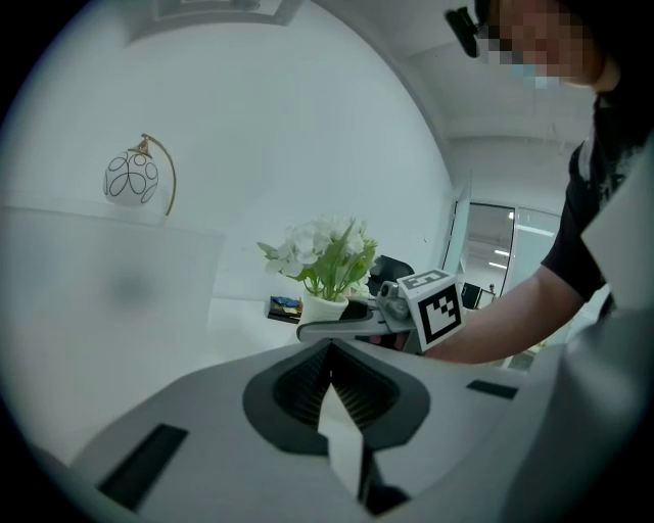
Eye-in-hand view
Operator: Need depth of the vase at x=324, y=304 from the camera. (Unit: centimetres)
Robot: 16.9 cm.
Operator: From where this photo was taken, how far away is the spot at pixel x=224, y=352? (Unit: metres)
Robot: 0.259 m.
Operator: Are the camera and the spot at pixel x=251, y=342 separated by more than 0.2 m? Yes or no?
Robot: Yes.
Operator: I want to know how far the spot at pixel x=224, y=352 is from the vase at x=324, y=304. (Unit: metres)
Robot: 0.270 m.
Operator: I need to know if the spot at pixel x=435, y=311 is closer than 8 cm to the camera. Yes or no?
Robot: No.
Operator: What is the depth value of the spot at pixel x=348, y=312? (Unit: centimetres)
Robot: 23.3 cm.
